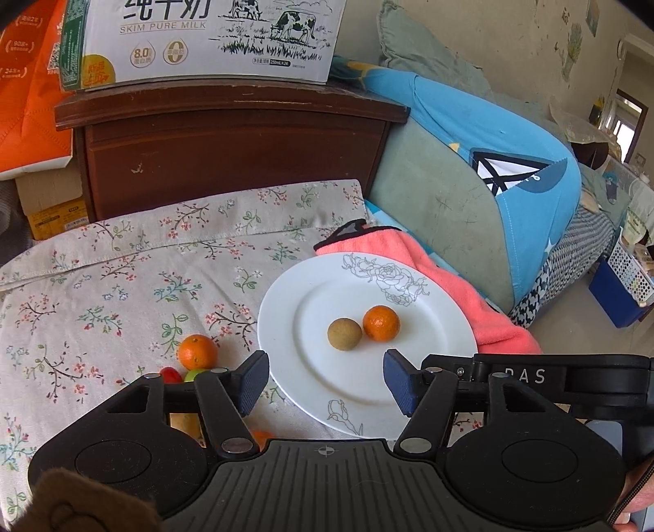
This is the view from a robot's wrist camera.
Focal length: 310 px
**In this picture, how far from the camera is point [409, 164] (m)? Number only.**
0.460

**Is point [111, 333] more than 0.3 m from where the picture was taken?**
no

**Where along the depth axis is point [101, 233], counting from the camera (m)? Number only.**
0.273

